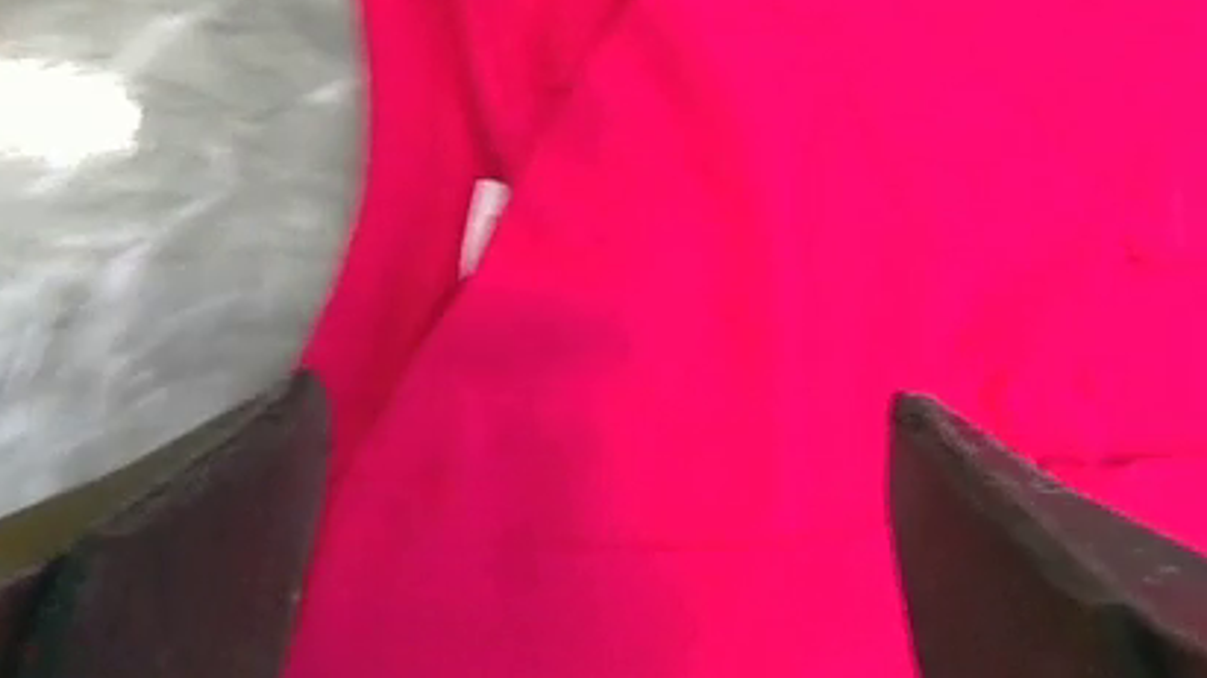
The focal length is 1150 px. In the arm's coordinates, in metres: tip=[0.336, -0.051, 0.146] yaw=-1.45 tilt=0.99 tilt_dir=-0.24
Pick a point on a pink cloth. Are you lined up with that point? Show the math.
Pink cloth: at (847, 130)
Going straight down, the gripper lands at: (361, 358)
Error right in the picture: about 0.134 m
Error up in the picture: about 0.061 m
Picture right, in the arm's axes = (cos(yaw), sin(yaw)) = (cos(-1.45), sin(-1.45)) = (0.121, -0.993)
Picture up, in the arm's axes = (-sin(yaw), cos(yaw)) = (0.993, 0.121)
Move = error right * picture right + error up * picture up = 0.134 * (0.121, -0.993) + 0.061 * (0.993, 0.121) = (0.077, -0.126) m
New position = tip + move = (0.336, -0.051) + (0.077, -0.126) = (0.413, -0.177) m
Length of the move = sqrt(0.077^2 + (-0.126)^2) = 0.148 m
Lined up (within 0.02 m)? 0.148 >= 0.02, so no
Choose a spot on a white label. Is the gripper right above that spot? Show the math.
White label: at (488, 195)
Going straight down, the gripper lands at: (361, 358)
Error right in the picture: about 0.031 m
Error up in the picture: about 0.039 m
Picture right, in the arm's axes = (cos(yaw), sin(yaw)) = (cos(-1.45), sin(-1.45)) = (0.121, -0.993)
Picture up, in the arm's axes = (-sin(yaw), cos(yaw)) = (0.993, 0.121)
Move = error right * picture right + error up * picture up = 0.031 * (0.121, -0.993) + 0.039 * (0.993, 0.121) = (0.042, -0.026) m
New position = tip + move = (0.336, -0.051) + (0.042, -0.026) = (0.378, -0.077) m
Length of the move = sqrt(0.042^2 + (-0.026)^2) = 0.049 m
Lined up (within 0.02 m)? 0.049 >= 0.02, so no
